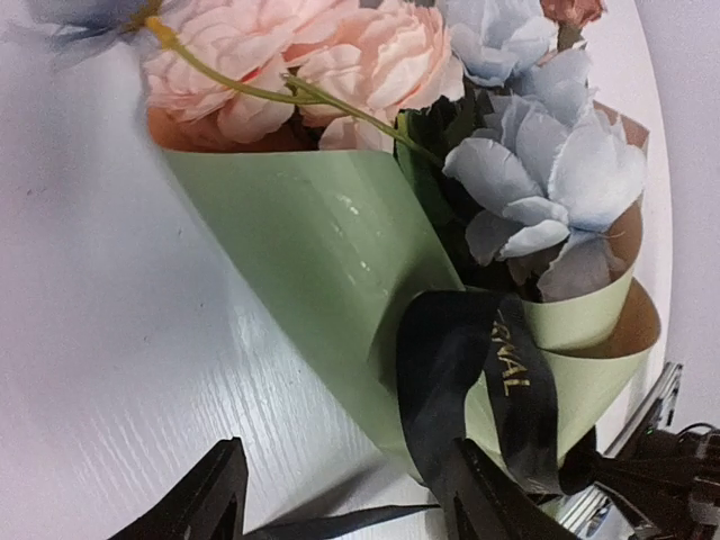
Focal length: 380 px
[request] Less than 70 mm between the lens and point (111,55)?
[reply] nope
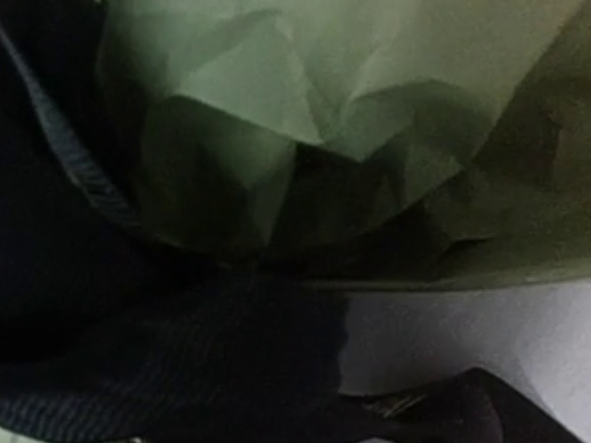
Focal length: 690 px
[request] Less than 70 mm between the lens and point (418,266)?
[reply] nope
